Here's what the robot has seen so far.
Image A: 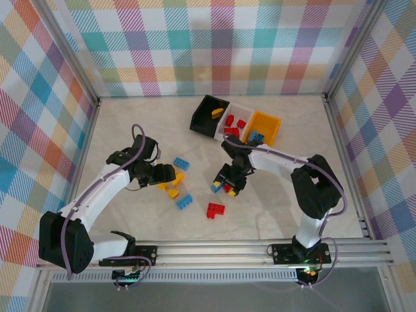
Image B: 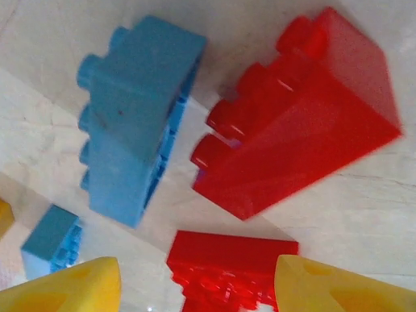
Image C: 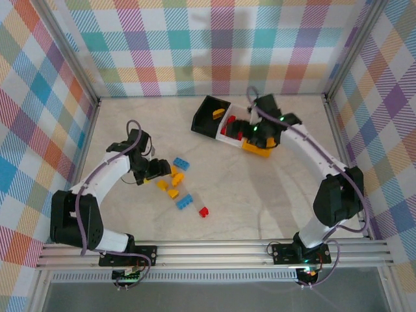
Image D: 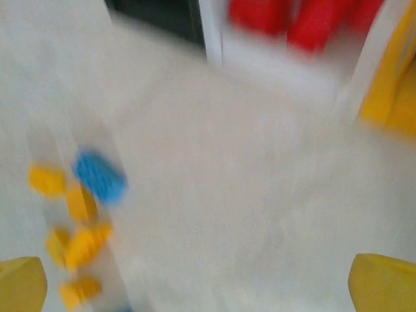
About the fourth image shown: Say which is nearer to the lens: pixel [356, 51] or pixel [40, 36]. Pixel [356, 51].
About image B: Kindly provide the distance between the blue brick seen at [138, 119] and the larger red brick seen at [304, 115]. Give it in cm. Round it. 4 cm.
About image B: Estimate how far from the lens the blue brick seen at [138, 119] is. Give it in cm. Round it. 7 cm.
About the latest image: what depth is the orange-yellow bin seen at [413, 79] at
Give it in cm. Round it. 19 cm.
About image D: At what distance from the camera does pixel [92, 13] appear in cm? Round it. 36 cm.
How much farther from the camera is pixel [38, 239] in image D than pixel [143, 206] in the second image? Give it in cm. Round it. 32 cm.
